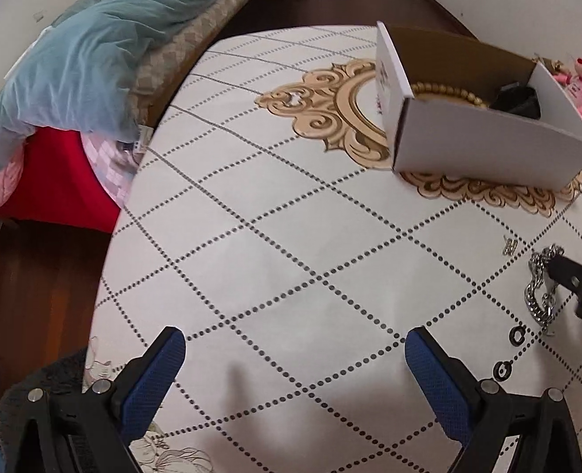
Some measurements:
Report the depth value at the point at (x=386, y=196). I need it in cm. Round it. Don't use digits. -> Eighteen centimetres
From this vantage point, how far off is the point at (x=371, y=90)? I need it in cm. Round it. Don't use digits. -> Twenty-three centimetres
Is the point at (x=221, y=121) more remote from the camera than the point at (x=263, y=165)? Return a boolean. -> True
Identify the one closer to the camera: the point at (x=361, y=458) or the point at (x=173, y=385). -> The point at (x=361, y=458)
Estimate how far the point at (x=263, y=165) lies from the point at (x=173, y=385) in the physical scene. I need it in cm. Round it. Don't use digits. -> Seventeen centimetres
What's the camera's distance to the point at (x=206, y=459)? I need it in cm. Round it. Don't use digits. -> Twelve centimetres
